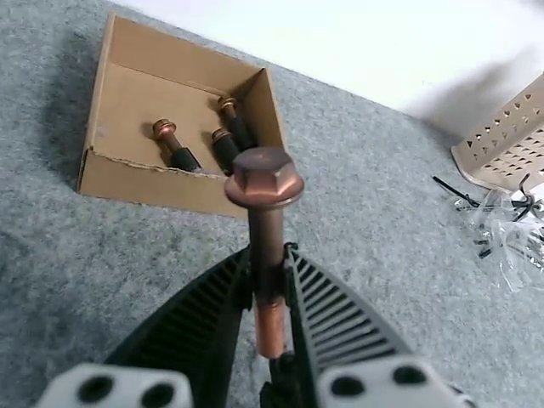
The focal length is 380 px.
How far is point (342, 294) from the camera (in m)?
0.10
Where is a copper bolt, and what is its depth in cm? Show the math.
Pixel: (163, 127)
Opposite edges: (155, 123), (181, 145)
Size in the image = sqrt((181 - 155)**2 + (145 - 123)**2) = 34 px
Physical size ~ 3.0 cm
Depth = focal length * physical size / size in the image = 380 * 3.0 / 34 = 33.5 cm
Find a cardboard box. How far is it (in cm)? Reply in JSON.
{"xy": [155, 76], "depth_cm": 38.9}
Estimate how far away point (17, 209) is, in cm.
24.7
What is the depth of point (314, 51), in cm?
51.8
